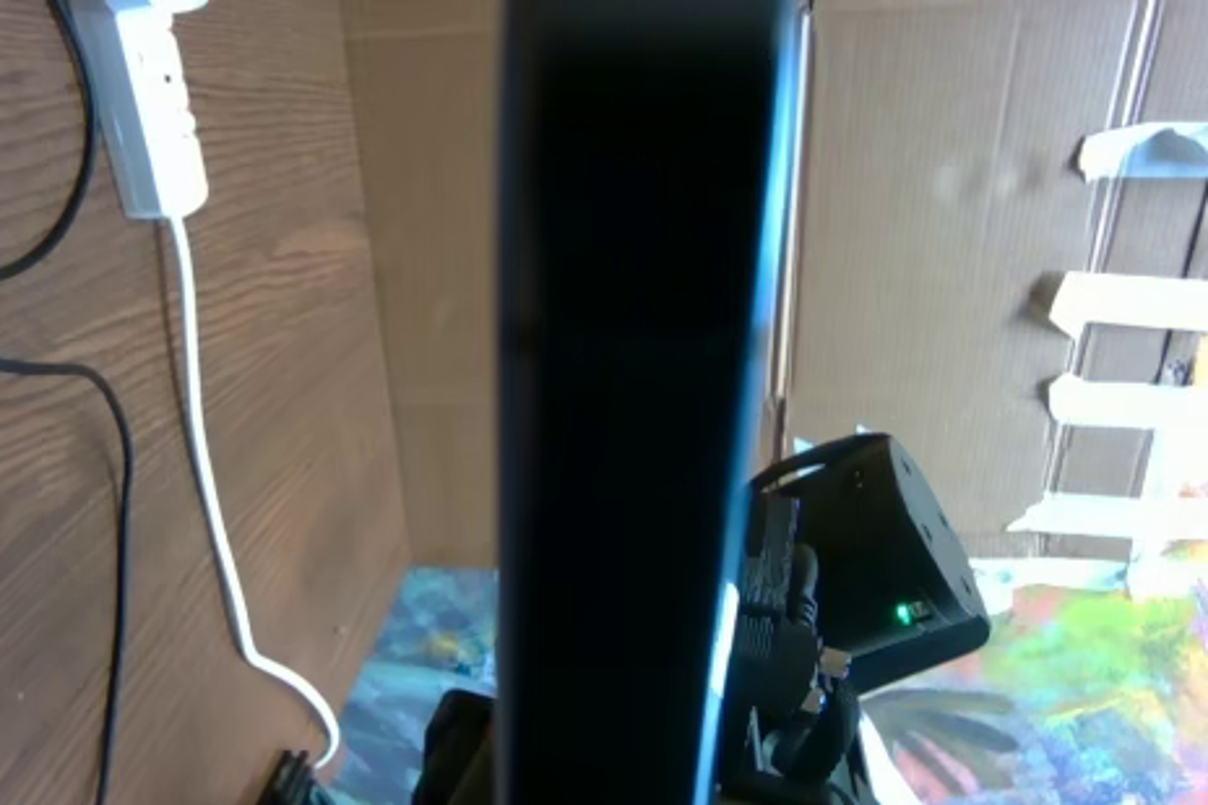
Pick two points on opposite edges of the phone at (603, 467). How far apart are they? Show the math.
Real size ~ 1.4 cm
Endpoints: (500, 466), (744, 470)
Size in pixels = sqrt((744 - 500)**2 + (470 - 466)**2) = 244 px
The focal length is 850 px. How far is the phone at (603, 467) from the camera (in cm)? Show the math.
Distance = focal length * real size / size in pixels = 850 * 1.4 / 244 = 4.9 cm
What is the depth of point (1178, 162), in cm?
79.3
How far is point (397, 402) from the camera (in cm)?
97.8
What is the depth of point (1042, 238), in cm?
83.0
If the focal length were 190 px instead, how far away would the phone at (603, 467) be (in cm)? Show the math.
Distance = focal length * real size / size in pixels = 190 * 1.4 / 244 = 1.1 cm
